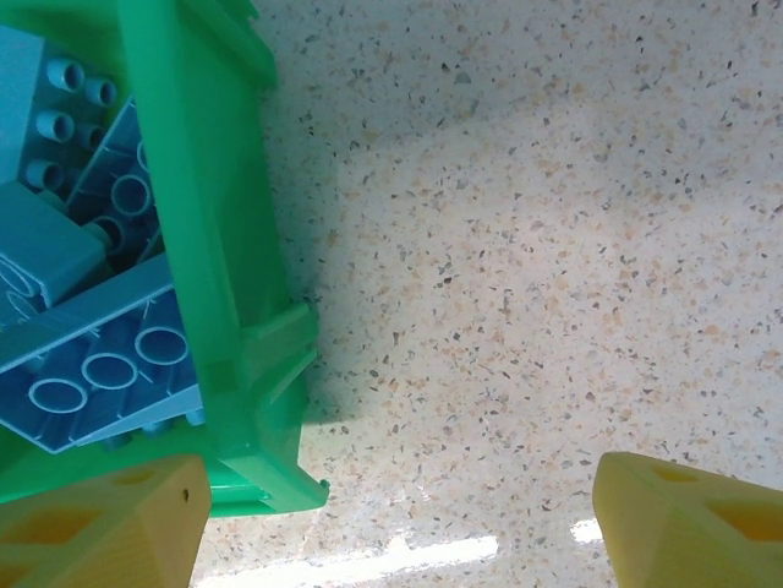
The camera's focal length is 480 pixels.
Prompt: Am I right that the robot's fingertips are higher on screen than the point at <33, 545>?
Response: yes

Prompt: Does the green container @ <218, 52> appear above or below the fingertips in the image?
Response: above

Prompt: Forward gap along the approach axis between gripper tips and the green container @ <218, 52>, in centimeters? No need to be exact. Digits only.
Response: 8

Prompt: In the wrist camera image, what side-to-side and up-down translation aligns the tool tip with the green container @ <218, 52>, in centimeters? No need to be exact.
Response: left: 5; up: 8

